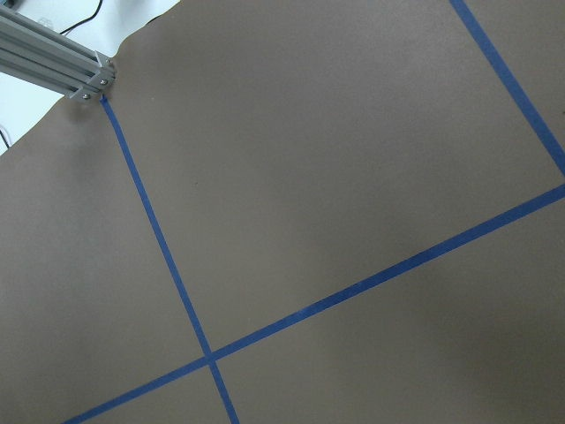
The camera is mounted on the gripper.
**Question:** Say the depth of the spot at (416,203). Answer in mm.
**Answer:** 380 millimetres.

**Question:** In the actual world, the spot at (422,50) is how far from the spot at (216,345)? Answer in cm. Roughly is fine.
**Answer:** 37 centimetres.

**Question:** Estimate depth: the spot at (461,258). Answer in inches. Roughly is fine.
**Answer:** 14 inches.

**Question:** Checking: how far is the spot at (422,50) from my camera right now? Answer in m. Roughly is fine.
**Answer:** 0.38 metres.

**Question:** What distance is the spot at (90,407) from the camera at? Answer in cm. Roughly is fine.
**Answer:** 52 centimetres.

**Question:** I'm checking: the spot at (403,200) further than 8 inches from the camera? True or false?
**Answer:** True.

